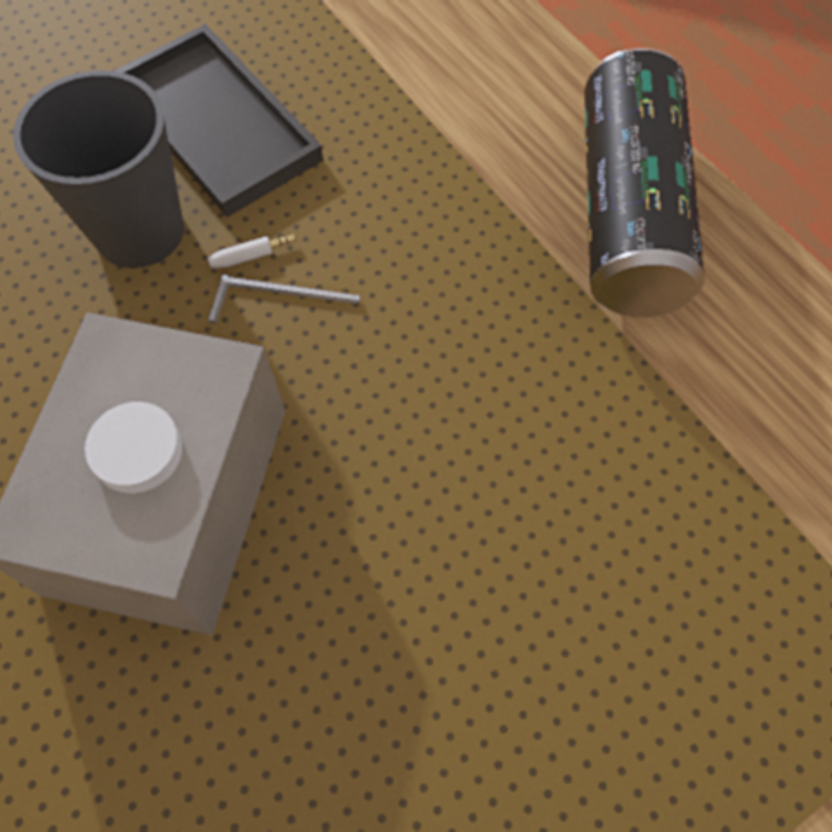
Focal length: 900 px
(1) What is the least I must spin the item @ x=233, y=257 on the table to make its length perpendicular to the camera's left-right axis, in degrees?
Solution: about 72 degrees
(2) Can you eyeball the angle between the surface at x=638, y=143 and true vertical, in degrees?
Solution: about 77 degrees
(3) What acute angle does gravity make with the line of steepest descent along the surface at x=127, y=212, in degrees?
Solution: about 8 degrees
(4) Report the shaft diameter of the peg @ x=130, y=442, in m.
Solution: about 0.03 m
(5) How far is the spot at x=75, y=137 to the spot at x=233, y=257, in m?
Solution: about 0.09 m
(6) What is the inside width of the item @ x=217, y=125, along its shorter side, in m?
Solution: about 0.05 m
